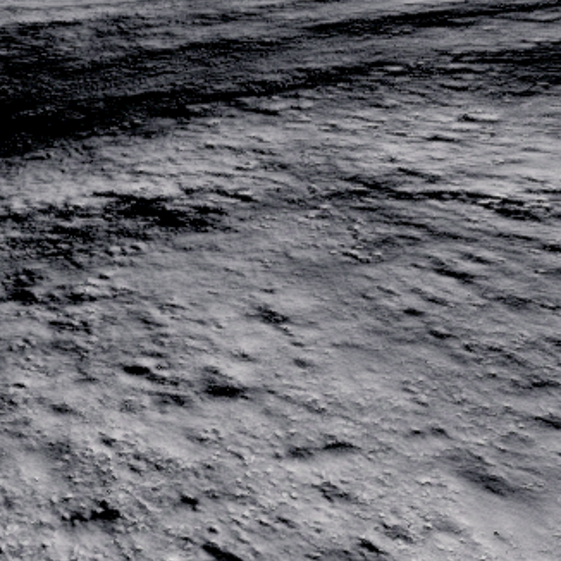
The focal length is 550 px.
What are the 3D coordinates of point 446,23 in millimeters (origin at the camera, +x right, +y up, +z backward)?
(12497, 20131, -46234)

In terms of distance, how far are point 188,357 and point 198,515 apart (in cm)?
456

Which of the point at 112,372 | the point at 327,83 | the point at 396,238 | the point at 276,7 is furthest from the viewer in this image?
the point at 276,7

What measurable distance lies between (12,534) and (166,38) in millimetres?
55583

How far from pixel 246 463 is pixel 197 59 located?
4400cm

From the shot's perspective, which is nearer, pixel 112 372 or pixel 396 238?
pixel 112 372

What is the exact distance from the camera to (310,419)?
1059 centimetres

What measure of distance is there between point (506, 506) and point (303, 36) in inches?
1887

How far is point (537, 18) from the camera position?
43.7m

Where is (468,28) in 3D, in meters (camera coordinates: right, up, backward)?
(13.40, 18.58, -43.84)

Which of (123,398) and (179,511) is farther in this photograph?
(123,398)

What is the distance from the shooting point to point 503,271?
49.9 feet

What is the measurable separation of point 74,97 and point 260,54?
15.7m

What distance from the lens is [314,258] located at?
16.7 meters

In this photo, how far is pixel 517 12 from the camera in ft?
151

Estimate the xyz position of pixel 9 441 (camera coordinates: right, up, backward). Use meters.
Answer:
(-5.51, -3.27, -10.38)

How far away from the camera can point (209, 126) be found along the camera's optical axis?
3189 cm

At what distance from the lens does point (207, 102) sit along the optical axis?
36.3m

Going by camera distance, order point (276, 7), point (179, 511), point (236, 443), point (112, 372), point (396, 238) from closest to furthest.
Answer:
1. point (179, 511)
2. point (236, 443)
3. point (112, 372)
4. point (396, 238)
5. point (276, 7)

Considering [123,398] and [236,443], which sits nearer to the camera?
[236,443]

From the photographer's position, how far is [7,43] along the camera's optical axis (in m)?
60.1

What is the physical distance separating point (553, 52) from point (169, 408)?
3462 cm

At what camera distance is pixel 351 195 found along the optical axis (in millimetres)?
20779
